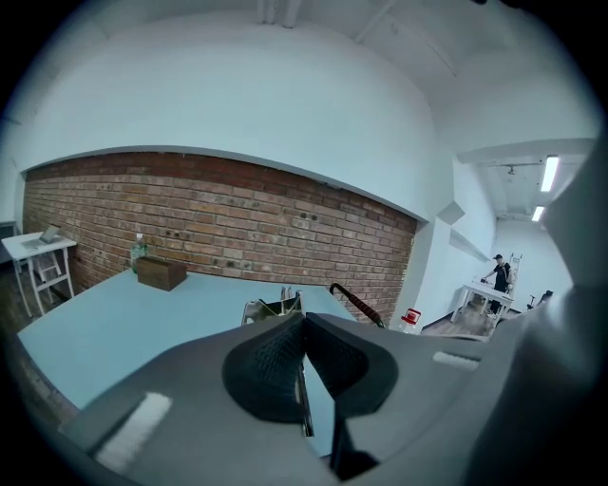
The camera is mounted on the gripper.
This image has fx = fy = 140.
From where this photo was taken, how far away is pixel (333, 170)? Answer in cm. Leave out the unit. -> 71.4
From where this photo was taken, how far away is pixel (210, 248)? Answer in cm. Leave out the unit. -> 71.2
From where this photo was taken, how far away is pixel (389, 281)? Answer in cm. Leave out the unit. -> 113.1
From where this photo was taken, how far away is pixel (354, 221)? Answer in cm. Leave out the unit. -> 94.6
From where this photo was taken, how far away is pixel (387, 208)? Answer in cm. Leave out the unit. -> 101.5
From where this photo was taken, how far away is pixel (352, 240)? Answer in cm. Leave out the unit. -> 96.1
